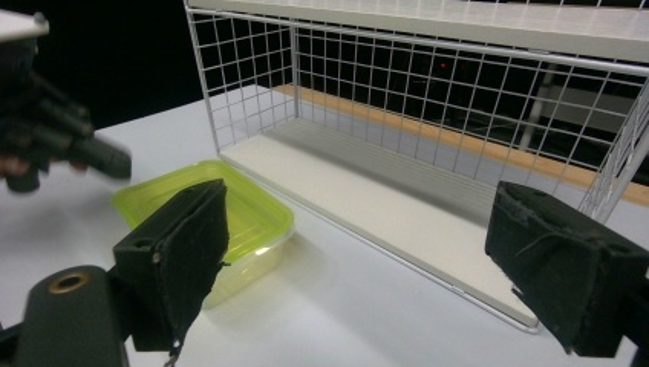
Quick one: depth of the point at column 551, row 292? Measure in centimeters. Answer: I'd say 7.1 cm.
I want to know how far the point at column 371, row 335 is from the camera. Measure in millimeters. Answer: Close to 243 mm.
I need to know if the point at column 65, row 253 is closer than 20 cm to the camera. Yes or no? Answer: no
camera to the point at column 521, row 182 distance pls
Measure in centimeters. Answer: The point at column 521, row 182 sits about 40.4 cm away.
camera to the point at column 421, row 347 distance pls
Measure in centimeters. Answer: Maybe 23.5 cm.
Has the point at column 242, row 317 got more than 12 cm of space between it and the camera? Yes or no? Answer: yes
